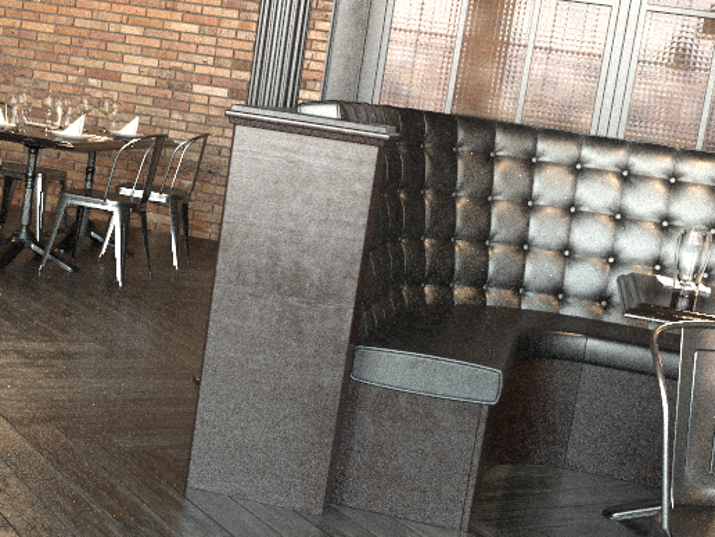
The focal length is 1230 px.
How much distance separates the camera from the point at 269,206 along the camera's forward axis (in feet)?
11.6

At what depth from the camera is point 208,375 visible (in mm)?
3635

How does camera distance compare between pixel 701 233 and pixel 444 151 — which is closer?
pixel 701 233

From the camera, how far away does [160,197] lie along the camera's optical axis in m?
7.59

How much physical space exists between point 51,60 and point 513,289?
5567 mm

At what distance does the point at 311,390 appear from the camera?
3.58 m

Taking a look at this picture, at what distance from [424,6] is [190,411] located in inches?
84.1

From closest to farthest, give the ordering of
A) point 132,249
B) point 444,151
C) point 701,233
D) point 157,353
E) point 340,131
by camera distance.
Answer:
point 340,131, point 701,233, point 444,151, point 157,353, point 132,249

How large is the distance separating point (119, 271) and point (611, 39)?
2.98m

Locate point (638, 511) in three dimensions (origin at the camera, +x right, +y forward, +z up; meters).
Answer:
(0.90, 4.03, -0.78)

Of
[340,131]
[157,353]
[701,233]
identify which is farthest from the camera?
[157,353]

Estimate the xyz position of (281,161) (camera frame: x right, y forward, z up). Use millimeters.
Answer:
(-218, 3521, 306)

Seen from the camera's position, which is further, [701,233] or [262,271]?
[701,233]

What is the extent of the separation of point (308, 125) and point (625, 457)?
73.3 inches

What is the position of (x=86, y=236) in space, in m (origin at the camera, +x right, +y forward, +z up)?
(-1.88, 8.42, 0.22)

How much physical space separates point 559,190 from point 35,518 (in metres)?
2.55

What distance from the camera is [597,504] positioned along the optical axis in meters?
4.17

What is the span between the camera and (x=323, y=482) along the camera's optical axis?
3605 millimetres

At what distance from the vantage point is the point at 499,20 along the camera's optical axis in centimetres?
540

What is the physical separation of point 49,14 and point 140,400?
553 centimetres

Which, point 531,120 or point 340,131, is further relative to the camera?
point 531,120

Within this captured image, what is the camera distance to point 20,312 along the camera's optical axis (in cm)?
569

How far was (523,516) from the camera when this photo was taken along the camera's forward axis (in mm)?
3916
